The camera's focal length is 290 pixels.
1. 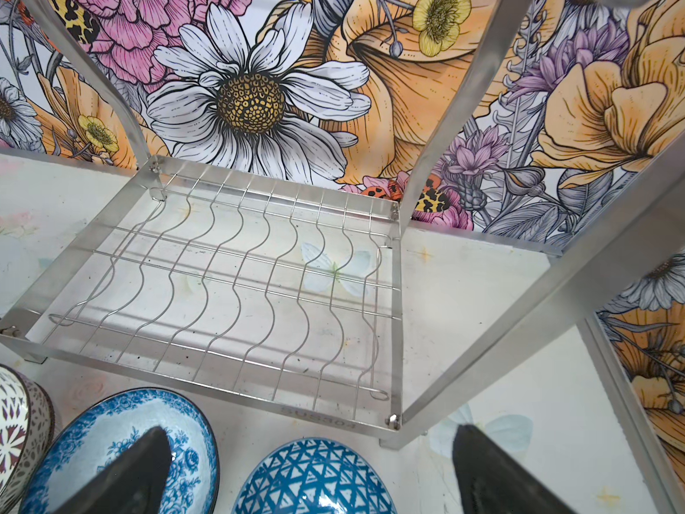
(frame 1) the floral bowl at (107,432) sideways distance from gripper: 15.7 cm to the left
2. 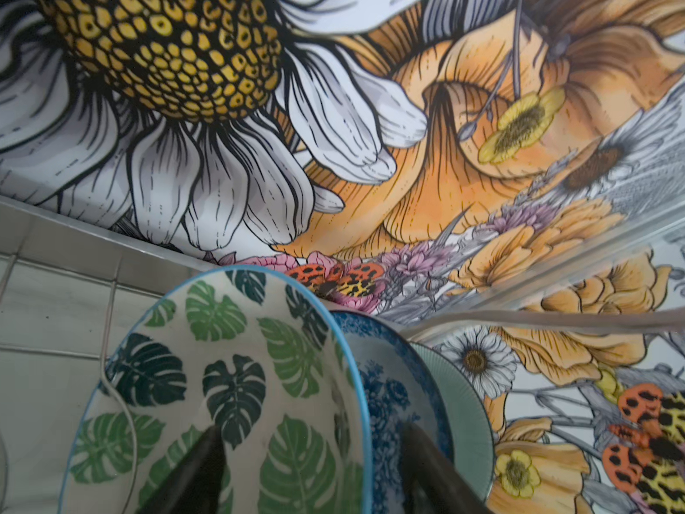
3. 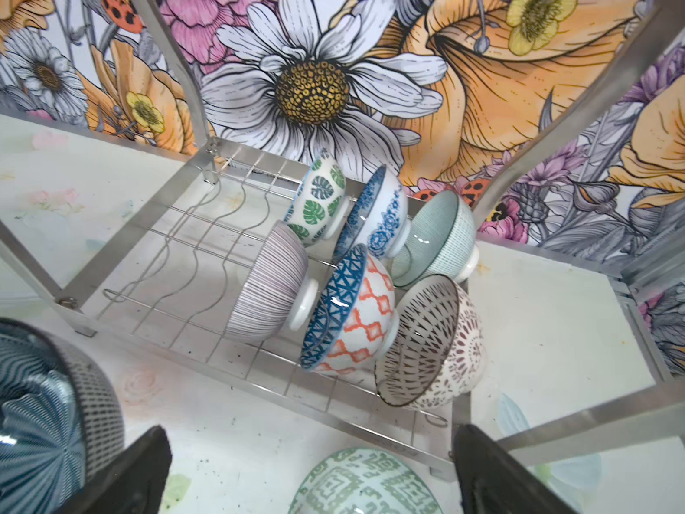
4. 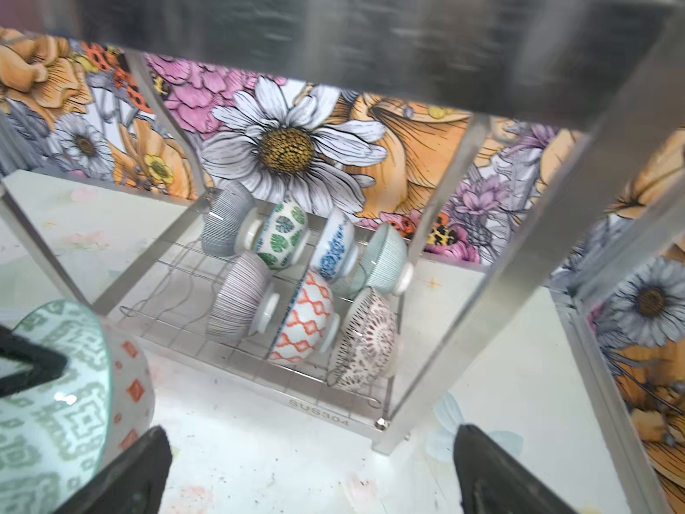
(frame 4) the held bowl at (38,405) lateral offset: 18.2 cm to the left
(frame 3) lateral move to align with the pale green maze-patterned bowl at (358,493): 4.1 cm to the right
